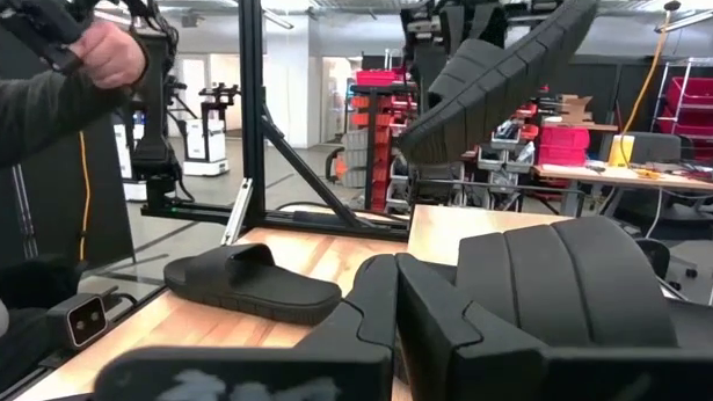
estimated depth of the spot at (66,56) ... 42.0 cm
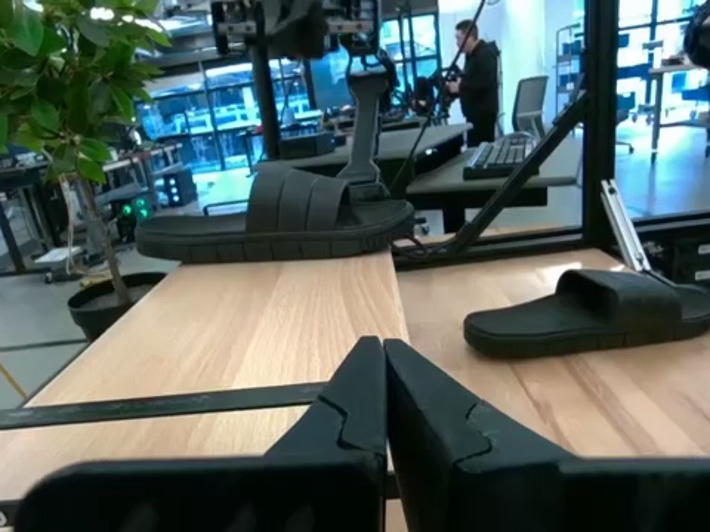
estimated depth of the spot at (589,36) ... 67.4 cm
